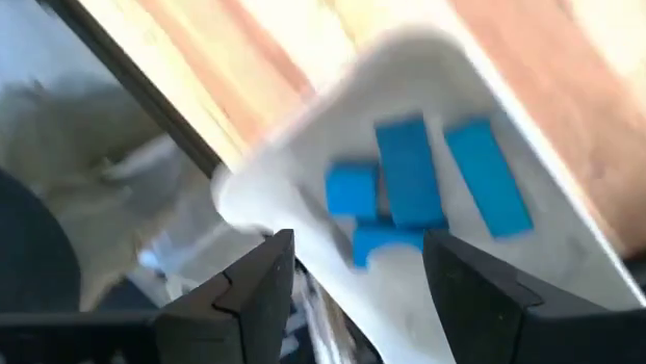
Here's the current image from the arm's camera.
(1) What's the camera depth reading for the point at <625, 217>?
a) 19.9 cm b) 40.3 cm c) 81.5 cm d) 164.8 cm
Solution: a) 19.9 cm
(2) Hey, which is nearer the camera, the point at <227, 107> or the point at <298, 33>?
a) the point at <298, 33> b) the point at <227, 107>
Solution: a) the point at <298, 33>
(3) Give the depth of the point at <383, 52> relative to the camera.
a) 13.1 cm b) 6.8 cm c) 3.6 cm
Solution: a) 13.1 cm
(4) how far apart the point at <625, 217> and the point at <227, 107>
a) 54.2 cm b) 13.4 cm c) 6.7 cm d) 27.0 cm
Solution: d) 27.0 cm
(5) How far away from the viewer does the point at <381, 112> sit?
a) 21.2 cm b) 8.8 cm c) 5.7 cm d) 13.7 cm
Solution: a) 21.2 cm
